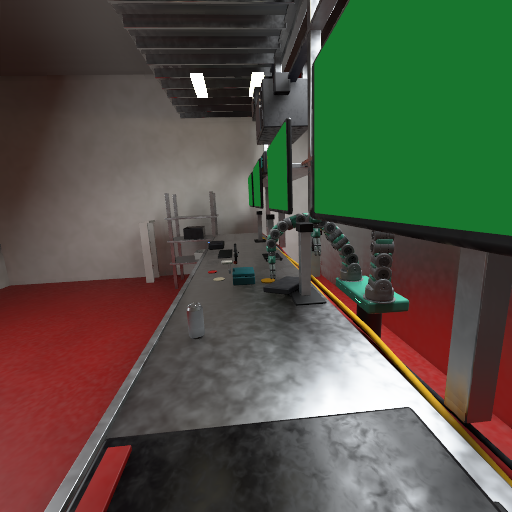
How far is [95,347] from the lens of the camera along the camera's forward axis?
2915 millimetres

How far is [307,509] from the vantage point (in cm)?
44.6

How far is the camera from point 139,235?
5611 millimetres

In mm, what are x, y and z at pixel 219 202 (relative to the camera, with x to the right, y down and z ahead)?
(-771, -1130, 5615)

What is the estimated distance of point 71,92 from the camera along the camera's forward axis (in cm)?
500.4

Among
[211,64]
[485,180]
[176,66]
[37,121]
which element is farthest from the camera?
[37,121]

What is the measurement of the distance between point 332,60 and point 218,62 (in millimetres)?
3218

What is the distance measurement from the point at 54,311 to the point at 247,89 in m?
4.54

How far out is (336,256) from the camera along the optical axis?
176.31 inches

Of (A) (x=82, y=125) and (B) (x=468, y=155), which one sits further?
(A) (x=82, y=125)

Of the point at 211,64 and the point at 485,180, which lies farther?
the point at 211,64

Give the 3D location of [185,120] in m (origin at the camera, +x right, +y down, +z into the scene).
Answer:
(-1.394, -2.678, 5.257)

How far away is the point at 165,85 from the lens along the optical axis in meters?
3.81

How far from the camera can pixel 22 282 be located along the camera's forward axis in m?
5.60

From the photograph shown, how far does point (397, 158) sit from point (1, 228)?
7295mm

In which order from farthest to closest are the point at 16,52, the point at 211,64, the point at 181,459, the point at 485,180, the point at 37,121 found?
the point at 37,121 > the point at 16,52 > the point at 211,64 > the point at 181,459 > the point at 485,180

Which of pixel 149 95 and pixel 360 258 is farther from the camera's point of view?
pixel 149 95

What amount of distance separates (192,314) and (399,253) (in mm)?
2390

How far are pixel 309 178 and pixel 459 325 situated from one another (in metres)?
1.57

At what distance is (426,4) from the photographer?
0.35 meters

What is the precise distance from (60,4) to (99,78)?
1858 millimetres

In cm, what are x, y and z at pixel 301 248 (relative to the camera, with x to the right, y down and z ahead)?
(26.3, -4.3, 153.9)

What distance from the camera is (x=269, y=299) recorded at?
1.61m
